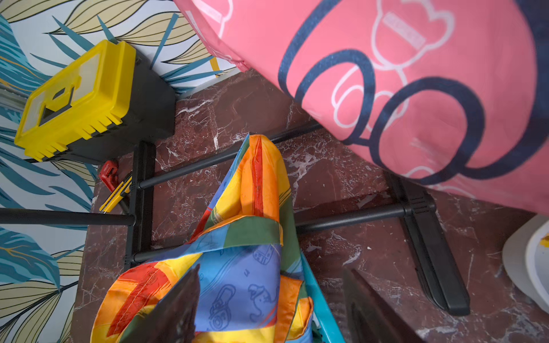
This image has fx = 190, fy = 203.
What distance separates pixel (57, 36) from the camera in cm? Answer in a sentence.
Its depth is about 41.3 centimeters.

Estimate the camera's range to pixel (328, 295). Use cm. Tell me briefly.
29.6 centimeters or so.

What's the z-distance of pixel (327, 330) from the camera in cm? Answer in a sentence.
The depth is 19.8 centimeters.

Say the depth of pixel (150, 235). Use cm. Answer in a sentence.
The depth is 46.4 centimeters.

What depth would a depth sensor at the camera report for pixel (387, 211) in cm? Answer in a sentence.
Pixel (387, 211) sits about 26.4 centimeters away.

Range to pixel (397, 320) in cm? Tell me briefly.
6.4 centimeters or so.

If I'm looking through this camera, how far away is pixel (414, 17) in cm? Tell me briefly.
Maybe 7.8 centimeters.

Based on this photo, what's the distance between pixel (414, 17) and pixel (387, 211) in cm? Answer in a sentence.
I get 24.0 centimeters.

